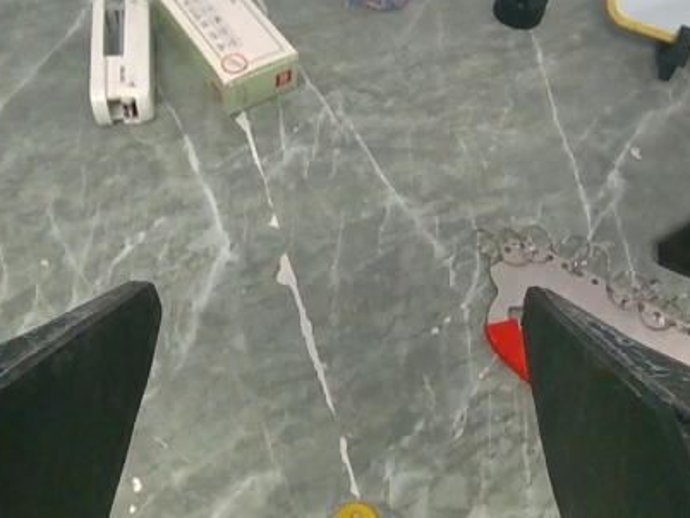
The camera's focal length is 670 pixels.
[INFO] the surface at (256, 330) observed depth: 377 millimeters
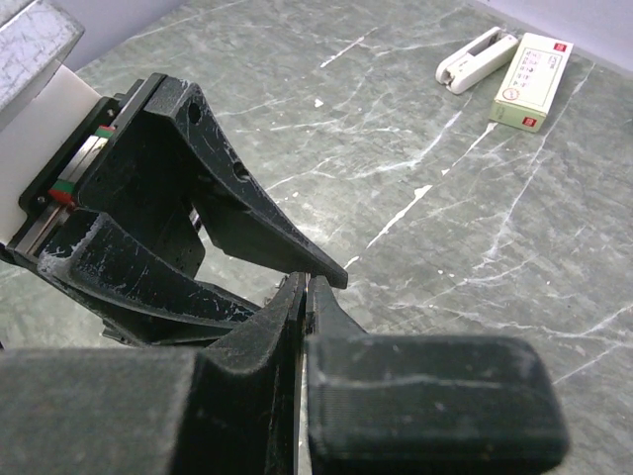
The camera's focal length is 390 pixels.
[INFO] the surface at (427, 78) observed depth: 488 millimeters
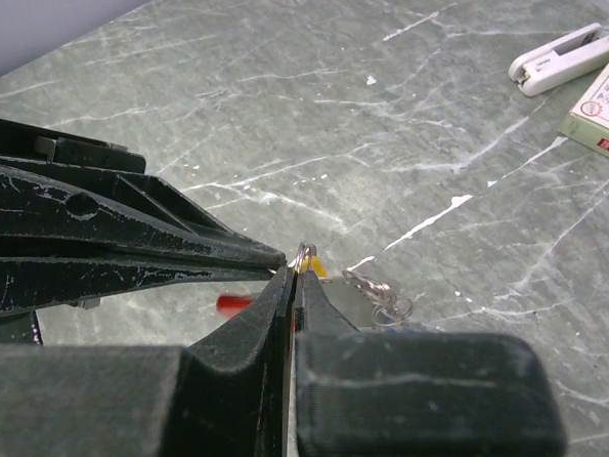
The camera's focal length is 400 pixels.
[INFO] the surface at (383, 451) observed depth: 29 millimeters
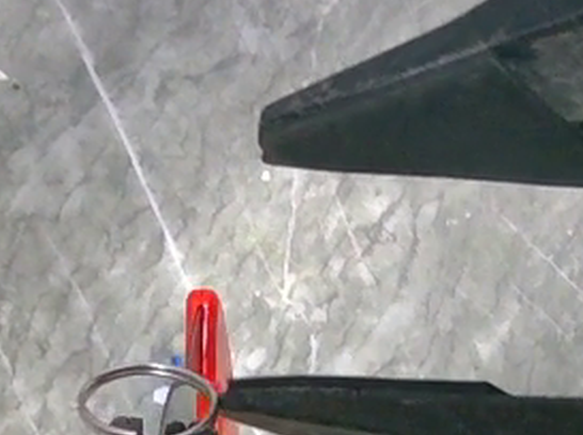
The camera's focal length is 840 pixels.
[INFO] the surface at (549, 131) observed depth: 146 millimeters
